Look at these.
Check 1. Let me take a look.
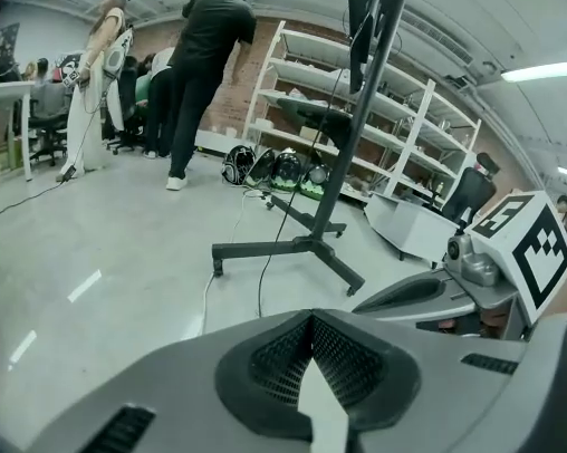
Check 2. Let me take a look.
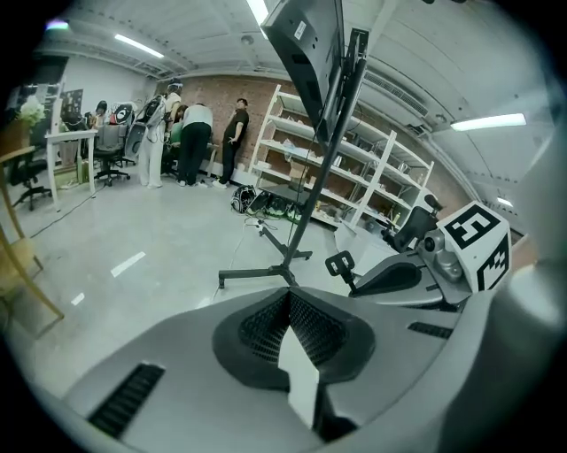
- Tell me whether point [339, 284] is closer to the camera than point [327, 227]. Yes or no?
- yes
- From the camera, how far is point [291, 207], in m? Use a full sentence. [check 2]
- The camera is separated from point [291, 207] by 2.06 m.
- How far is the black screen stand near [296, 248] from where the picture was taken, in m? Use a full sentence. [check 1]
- The black screen stand near [296, 248] appears at a camera distance of 0.71 m.
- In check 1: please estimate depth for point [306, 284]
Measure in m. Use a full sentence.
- The distance between the lens and point [306, 284] is 0.66 m.
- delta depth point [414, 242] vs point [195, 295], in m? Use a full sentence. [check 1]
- The extra depth of point [414, 242] over point [195, 295] is 0.54 m.
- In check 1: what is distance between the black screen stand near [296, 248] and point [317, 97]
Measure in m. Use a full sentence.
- A string stretched from the black screen stand near [296, 248] to point [317, 97] would measure 2.47 m.
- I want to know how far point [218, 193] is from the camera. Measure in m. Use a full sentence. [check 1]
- The z-distance from the camera to point [218, 193] is 1.28 m.
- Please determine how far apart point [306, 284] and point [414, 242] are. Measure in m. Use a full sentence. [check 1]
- The real-world distance between point [306, 284] and point [414, 242] is approximately 0.97 m.
